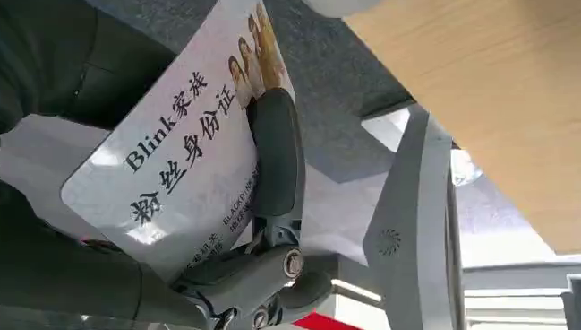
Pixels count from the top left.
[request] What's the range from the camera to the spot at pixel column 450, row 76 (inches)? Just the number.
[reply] 9.9
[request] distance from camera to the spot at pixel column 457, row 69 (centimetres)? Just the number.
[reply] 24.5
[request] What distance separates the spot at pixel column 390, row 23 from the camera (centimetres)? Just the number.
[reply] 21.9
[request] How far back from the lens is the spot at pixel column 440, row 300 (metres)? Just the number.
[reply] 1.206
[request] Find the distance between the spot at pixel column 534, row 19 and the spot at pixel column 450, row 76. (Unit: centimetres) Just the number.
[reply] 5.3
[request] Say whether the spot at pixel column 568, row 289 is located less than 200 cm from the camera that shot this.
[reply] No.
